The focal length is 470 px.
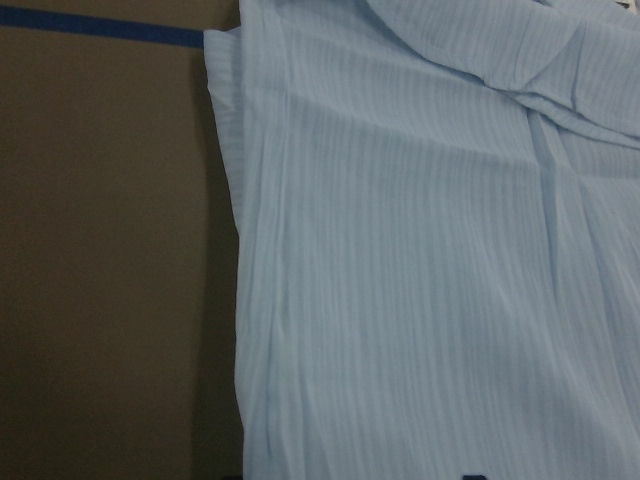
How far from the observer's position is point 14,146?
17.8 centimetres

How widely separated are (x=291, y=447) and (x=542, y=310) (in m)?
0.130

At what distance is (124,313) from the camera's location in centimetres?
16.9

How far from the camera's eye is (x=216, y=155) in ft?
0.651

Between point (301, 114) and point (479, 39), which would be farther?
point (479, 39)

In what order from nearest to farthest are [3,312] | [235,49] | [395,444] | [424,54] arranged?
[3,312] < [395,444] < [235,49] < [424,54]

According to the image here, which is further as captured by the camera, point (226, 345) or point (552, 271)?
point (552, 271)

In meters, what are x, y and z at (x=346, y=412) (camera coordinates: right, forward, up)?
(0.010, 0.177, -0.065)

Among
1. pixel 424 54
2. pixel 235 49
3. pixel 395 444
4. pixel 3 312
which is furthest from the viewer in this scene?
pixel 424 54

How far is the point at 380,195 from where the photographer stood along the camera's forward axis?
0.692ft

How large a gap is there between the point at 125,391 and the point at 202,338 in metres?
0.031

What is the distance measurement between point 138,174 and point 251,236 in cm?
5.1

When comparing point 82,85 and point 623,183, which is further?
point 623,183

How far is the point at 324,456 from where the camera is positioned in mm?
171

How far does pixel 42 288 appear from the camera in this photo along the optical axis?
0.165 meters

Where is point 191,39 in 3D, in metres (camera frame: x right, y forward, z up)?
(-0.059, 0.213, 0.093)

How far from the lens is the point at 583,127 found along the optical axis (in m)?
0.259

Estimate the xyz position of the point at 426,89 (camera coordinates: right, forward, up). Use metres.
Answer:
(0.054, 0.236, 0.078)

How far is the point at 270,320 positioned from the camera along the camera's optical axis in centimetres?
18.2

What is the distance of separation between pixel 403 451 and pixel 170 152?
0.152 metres

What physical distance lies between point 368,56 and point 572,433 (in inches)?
7.76

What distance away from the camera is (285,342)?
18.0cm

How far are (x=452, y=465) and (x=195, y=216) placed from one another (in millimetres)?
142
